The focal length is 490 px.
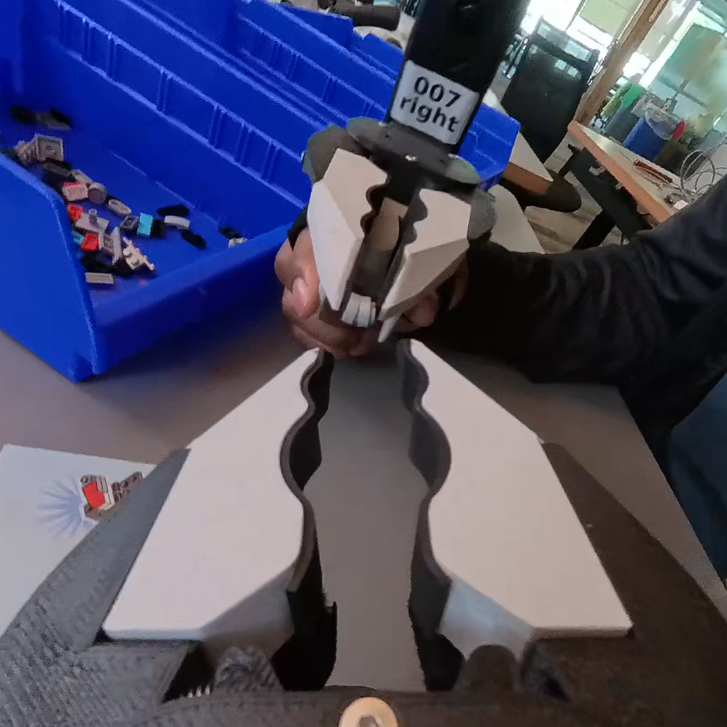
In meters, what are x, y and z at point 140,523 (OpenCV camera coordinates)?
(-0.036, 0.026, 0.077)

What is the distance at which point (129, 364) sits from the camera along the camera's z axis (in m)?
0.257

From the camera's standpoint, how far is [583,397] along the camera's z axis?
429 millimetres

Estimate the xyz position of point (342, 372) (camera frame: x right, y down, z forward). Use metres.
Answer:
(-0.014, 0.007, 0.322)

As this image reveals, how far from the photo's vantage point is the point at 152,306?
0.222m

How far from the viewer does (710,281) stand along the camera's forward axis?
38.4 centimetres

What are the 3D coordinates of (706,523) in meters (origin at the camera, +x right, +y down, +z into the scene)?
(0.252, 0.119, 0.348)

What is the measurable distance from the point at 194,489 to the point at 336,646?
143 millimetres

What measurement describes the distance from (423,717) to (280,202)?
352 mm

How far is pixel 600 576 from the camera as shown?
0.067 m

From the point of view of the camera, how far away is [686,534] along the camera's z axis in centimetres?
34.2

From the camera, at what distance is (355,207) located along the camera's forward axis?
187 millimetres

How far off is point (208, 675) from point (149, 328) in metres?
0.194

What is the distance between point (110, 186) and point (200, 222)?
0.066m

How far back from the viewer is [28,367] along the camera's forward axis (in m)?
0.233

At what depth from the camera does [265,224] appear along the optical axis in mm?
372
